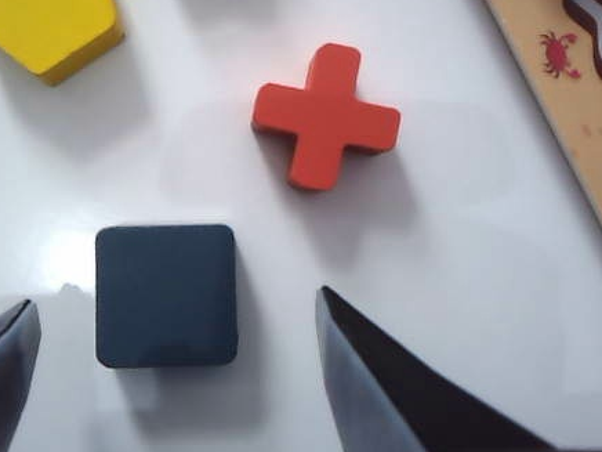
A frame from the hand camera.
Input: How far should the jaws open to grab the dark navy cube located at (x=166, y=278)?
Output: My estimate is 0.032 meters.
